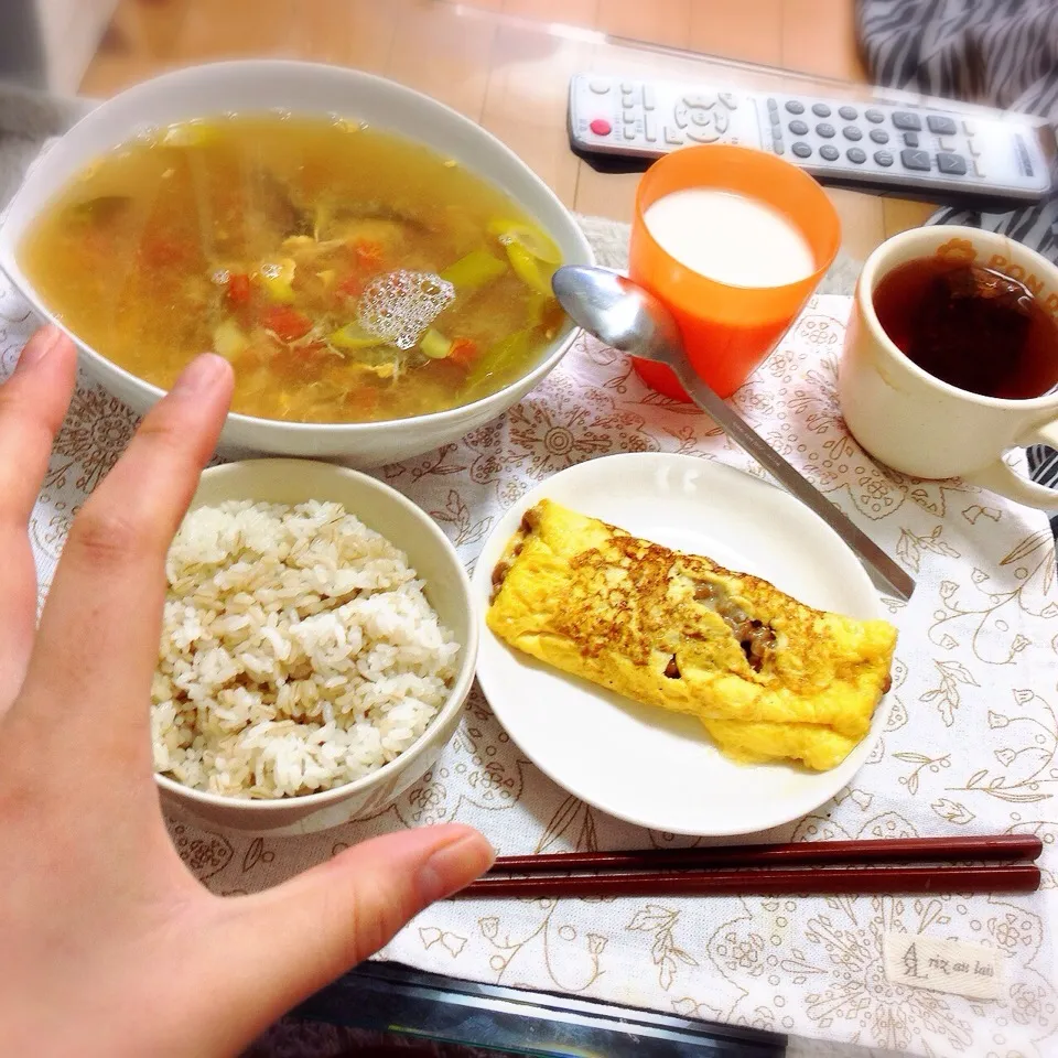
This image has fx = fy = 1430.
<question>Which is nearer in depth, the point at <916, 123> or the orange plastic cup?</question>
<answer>orange plastic cup</answer>
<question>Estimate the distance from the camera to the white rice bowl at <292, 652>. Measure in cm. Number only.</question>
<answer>45.7</answer>
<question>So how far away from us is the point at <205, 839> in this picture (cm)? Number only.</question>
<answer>46.3</answer>
